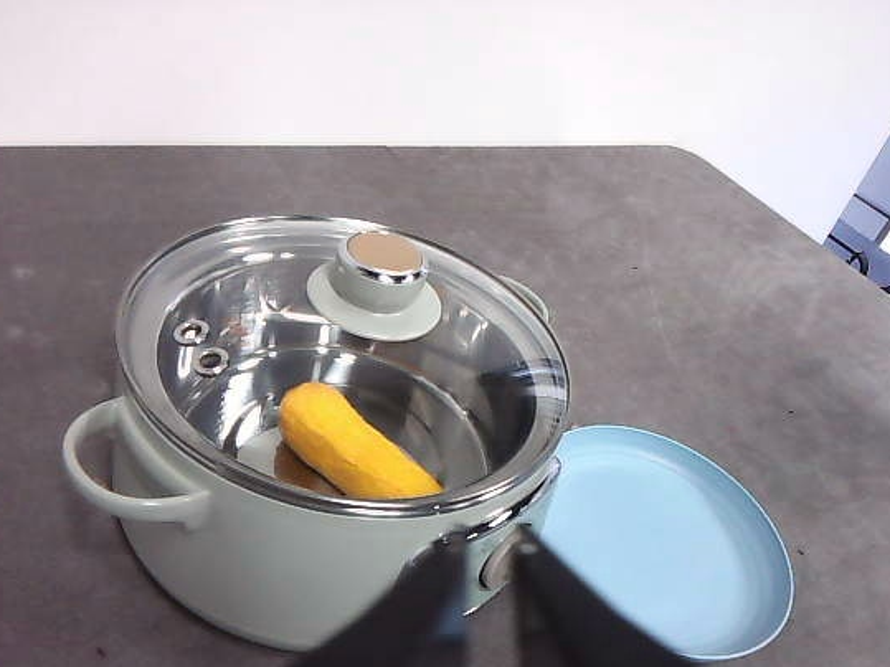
yellow-orange corn position in the image:
<355, 444>
